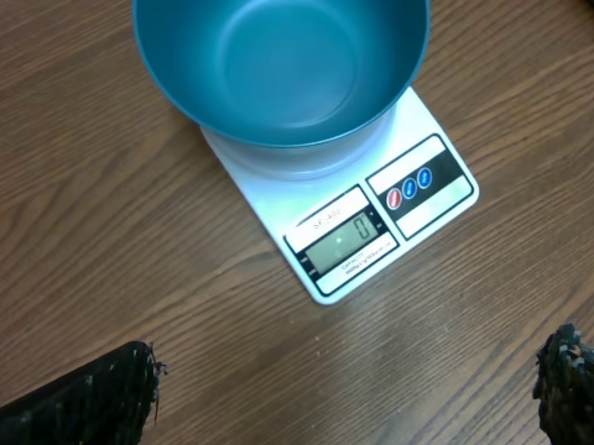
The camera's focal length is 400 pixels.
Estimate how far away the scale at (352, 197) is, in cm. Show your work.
Real span ≈ 15.0 cm
Edge pixels: (261, 220), (427, 109)
Apparent span = √((427 - 261)² + (220 - 109)²) = 200 px
Depth = focal length · real span / apparent span = 400 · 15.0 / 200 = 30.0 cm
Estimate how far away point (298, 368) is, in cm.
29.3
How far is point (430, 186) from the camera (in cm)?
30.4
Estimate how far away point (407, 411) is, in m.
0.295
